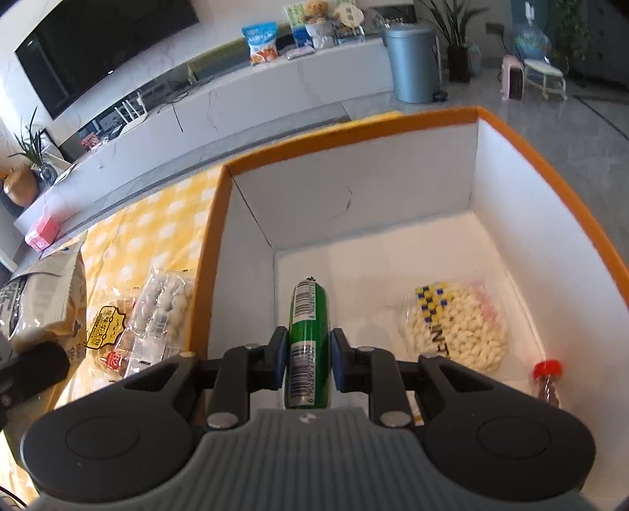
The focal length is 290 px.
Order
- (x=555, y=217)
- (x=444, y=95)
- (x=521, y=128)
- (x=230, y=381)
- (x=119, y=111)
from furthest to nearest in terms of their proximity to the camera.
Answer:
(x=119, y=111) → (x=444, y=95) → (x=521, y=128) → (x=555, y=217) → (x=230, y=381)

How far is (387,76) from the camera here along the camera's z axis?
49.52 inches

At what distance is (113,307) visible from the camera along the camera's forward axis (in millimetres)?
282

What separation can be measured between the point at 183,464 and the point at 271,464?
0.055ft

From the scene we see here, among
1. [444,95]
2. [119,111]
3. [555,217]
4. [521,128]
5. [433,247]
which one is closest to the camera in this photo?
[555,217]

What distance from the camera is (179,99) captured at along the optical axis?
1.305 m

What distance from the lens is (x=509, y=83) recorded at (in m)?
0.979

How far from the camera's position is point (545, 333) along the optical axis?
161mm

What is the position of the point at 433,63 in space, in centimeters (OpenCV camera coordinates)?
(57.0, -92.6, 102.8)

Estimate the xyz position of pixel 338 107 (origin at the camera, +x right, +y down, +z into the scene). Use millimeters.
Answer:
(152, -799, 1340)

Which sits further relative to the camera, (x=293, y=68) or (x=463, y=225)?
(x=293, y=68)

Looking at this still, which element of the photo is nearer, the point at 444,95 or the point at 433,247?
the point at 433,247

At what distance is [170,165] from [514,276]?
5.558ft

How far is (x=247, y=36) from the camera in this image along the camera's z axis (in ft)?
3.938

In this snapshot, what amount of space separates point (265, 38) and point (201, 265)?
160.3 cm

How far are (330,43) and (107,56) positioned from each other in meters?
1.242

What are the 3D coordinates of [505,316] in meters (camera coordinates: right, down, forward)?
(0.155, 0.040, 0.194)

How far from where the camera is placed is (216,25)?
1.138 meters

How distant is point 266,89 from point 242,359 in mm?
1512

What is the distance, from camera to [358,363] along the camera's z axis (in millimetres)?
93

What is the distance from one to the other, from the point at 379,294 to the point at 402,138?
0.406 feet

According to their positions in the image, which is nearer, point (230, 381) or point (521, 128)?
point (230, 381)

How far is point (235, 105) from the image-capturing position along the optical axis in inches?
52.33
